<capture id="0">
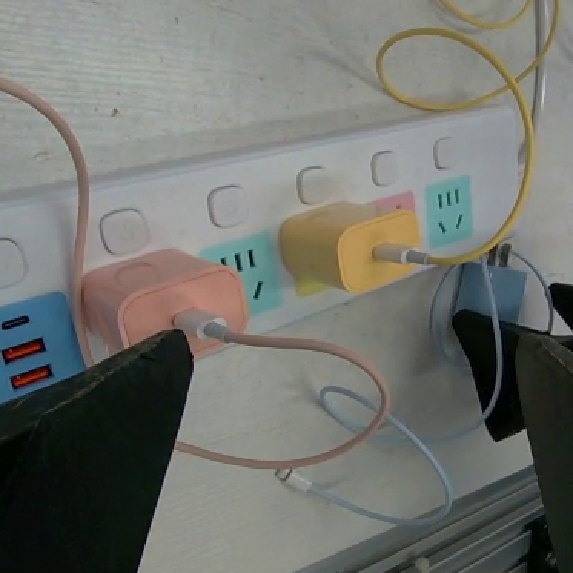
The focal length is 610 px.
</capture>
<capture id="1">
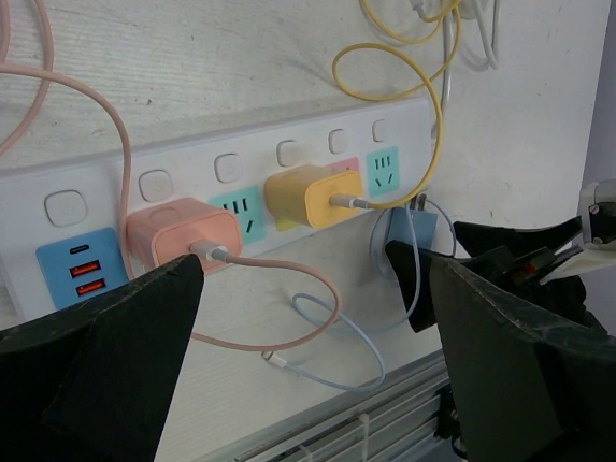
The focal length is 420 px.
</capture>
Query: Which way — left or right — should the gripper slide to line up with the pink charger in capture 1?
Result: Left
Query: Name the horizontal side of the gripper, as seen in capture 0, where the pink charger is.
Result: Left
